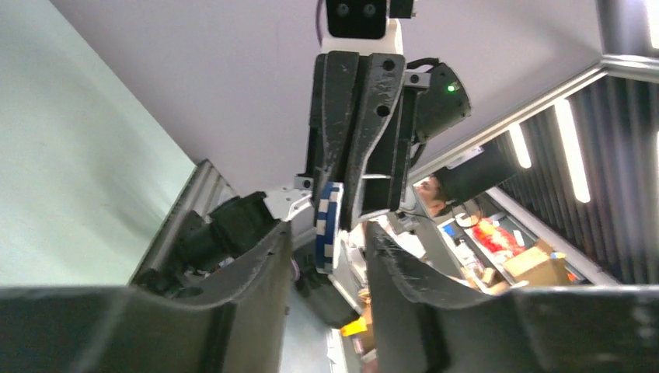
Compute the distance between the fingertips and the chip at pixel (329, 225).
About 1.7 centimetres.

